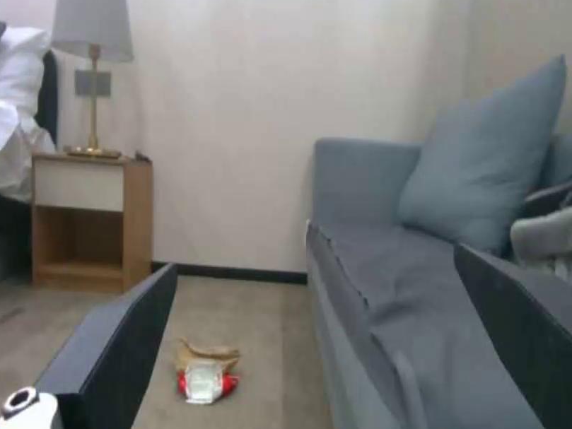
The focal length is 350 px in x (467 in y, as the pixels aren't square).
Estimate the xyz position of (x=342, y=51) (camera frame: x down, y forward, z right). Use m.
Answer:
(-0.616, 1.768, 0.286)

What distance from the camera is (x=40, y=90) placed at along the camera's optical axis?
1.669 metres

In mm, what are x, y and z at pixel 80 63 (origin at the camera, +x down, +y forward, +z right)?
(-566, 1745, -1026)

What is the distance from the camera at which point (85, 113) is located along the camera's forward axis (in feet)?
5.789

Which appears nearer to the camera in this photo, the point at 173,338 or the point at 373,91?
the point at 173,338

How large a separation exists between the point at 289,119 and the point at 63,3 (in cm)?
103.2

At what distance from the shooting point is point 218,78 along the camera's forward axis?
1771 mm

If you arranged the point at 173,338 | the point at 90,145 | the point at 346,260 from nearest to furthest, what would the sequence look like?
the point at 346,260 < the point at 173,338 < the point at 90,145

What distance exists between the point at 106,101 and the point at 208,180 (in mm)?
592

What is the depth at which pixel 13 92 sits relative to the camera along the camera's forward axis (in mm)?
1540

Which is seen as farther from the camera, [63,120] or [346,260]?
[63,120]

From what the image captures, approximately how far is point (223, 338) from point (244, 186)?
0.752m

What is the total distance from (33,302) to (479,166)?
1.661 metres

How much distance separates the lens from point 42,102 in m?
1.677

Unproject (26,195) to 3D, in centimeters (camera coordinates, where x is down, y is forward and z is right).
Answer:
(-6.0, 145.8, -108.8)

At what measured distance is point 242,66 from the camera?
69.58 inches

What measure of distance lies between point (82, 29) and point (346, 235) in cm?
122.5

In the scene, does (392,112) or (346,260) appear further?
(392,112)

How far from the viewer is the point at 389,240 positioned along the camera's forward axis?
1064mm

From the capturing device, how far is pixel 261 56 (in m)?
1.765

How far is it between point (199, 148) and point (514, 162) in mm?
1371

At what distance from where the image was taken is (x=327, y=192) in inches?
65.05

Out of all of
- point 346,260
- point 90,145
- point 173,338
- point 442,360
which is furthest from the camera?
point 90,145
